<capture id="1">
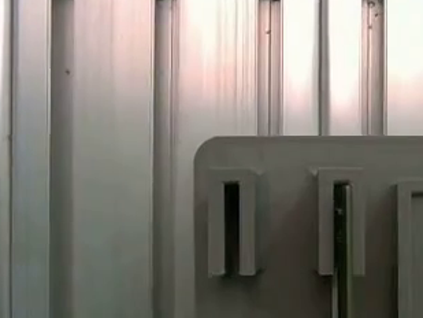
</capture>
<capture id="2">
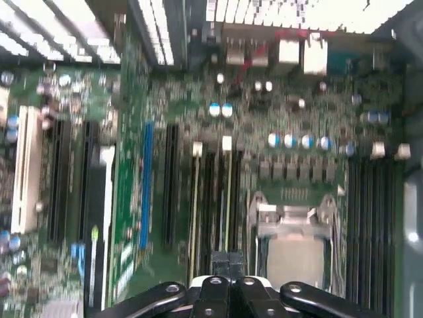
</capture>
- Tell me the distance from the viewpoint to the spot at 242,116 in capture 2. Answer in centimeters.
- The z-distance from the camera to the spot at 242,116 in capture 2 is 20.4 cm.
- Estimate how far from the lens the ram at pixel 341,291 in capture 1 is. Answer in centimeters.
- The distance between the lens and the ram at pixel 341,291 in capture 1 is 17.1 cm.
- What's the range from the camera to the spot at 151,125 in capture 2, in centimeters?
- Measured from the camera, the spot at 151,125 in capture 2 is 19.8 cm away.
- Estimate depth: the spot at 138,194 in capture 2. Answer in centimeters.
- The depth of the spot at 138,194 in capture 2 is 17.3 cm.
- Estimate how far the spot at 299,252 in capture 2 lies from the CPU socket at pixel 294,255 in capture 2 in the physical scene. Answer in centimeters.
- The vector from the CPU socket at pixel 294,255 in capture 2 to the spot at 299,252 in capture 2 has a length of 0.5 cm.
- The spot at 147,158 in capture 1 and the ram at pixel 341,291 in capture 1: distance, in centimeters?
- The ram at pixel 341,291 in capture 1 lies at a distance from the spot at 147,158 in capture 1 of about 9.1 cm.
